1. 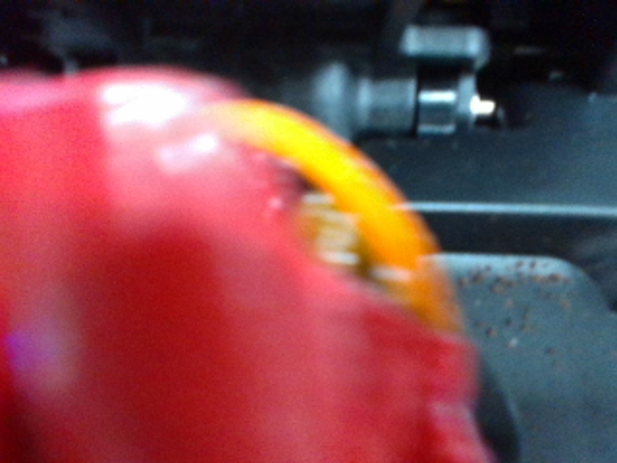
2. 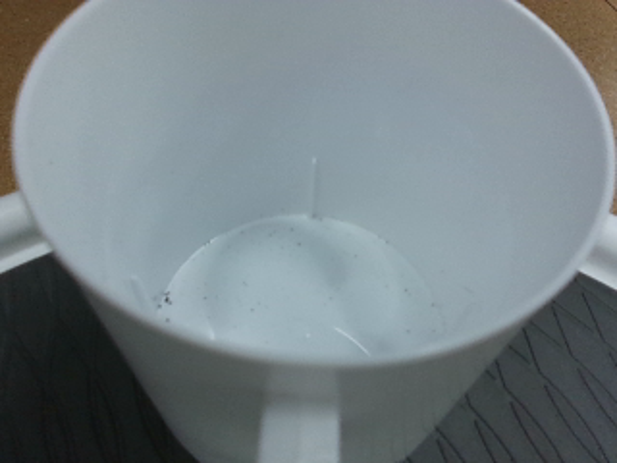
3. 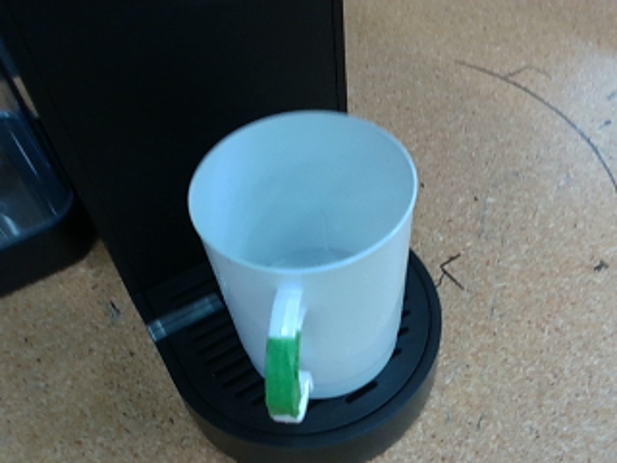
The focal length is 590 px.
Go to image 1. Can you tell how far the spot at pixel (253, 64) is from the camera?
Depth: 6.8 centimetres.
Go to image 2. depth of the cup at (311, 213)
14.9 centimetres.
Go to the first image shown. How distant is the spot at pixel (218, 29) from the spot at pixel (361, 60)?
That's roughly 1.7 centimetres.
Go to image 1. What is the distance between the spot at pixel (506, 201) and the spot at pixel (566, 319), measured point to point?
Roughly 1.6 centimetres in a straight line.
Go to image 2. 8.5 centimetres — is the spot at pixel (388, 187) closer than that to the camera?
no
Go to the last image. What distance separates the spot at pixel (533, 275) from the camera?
Looks like 29.5 centimetres.
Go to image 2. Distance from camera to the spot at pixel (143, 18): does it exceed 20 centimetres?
no
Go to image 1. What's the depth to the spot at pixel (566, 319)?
Close to 7.2 centimetres.
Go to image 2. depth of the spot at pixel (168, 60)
About 9.9 centimetres.
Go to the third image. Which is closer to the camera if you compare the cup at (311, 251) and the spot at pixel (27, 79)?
It's the spot at pixel (27, 79).
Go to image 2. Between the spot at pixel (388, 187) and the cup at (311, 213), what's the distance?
Close to 2.4 centimetres.
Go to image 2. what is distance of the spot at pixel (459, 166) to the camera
It's 11.4 centimetres away.
